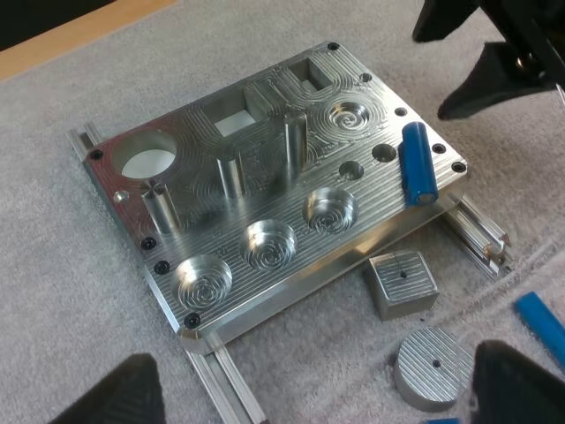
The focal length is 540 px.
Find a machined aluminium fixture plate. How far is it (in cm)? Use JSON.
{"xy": [279, 193], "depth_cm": 39.5}
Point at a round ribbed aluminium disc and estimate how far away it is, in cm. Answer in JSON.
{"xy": [433, 364], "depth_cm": 35.4}
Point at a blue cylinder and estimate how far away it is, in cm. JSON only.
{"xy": [417, 165], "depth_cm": 38.8}
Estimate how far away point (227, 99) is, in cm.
45.3
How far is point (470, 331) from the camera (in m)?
0.394
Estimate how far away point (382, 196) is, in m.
0.391
